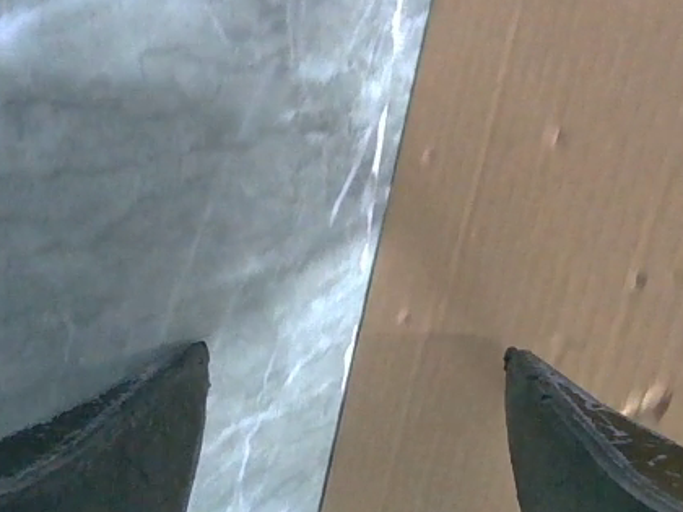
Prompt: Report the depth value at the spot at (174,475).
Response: approx. 0.127 m

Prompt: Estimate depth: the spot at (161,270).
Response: approx. 0.142 m

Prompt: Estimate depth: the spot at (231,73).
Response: approx. 0.138 m

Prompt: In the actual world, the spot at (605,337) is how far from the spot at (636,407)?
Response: approx. 0.015 m

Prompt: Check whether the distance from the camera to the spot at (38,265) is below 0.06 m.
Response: no

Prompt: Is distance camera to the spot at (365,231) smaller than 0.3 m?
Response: yes

